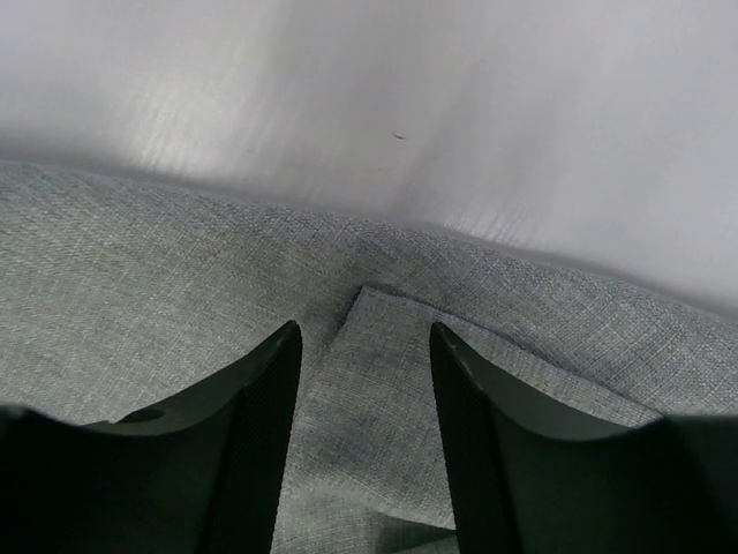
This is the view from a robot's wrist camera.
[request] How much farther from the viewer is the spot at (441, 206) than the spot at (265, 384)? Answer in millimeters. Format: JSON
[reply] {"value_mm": 46}
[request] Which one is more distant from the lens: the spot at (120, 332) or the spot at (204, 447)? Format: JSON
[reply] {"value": "spot at (120, 332)"}
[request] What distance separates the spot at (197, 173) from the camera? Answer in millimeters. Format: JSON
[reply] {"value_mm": 140}
